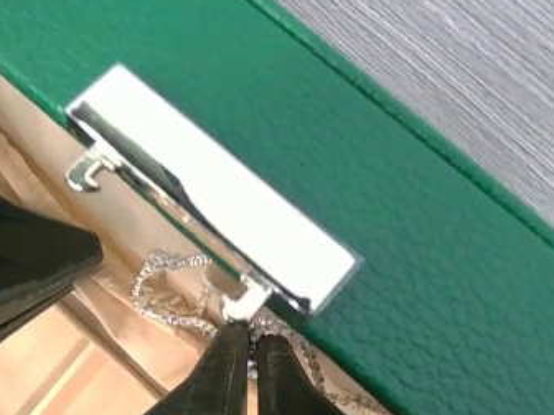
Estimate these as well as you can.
Which object has the greater depth, the point at x=231, y=363 or the point at x=419, y=86?
The point at x=419, y=86.
Does the point at x=335, y=7 appear closer to the camera than the point at x=5, y=241 in this picture? Answer yes or no.
No.
What's the camera depth reading for the point at x=483, y=48?
Approximately 30 cm.
how much further back is the point at x=447, y=96 compared to the point at x=295, y=358
Approximately 18 cm.
Could you work out the distance between the point at x=5, y=241 and the point at x=419, y=86?
Approximately 20 cm.
